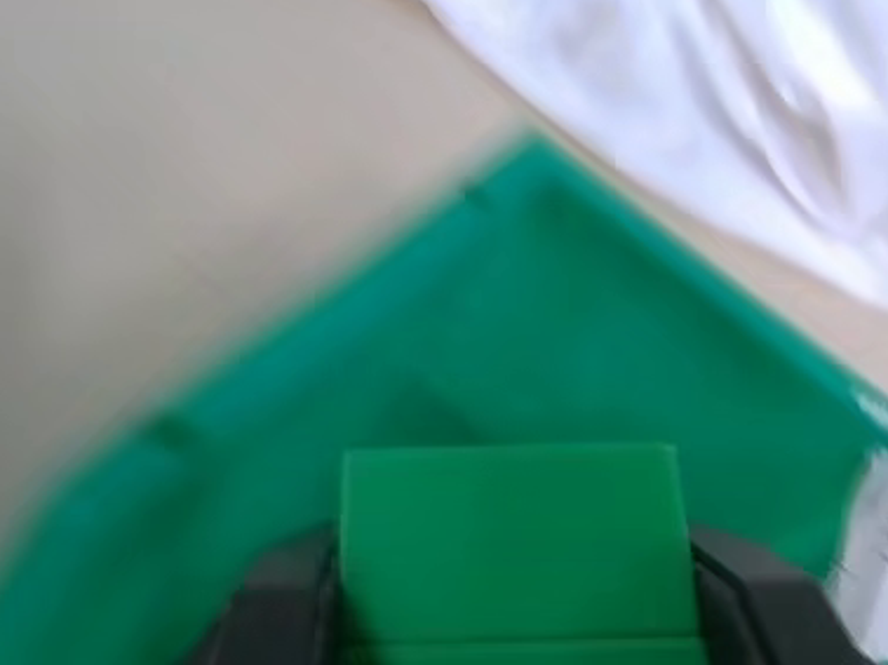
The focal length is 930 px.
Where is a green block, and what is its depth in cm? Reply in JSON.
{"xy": [525, 541], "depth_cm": 8.4}
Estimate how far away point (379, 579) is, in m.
0.08
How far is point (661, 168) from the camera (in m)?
0.38
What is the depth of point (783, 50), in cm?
36.2
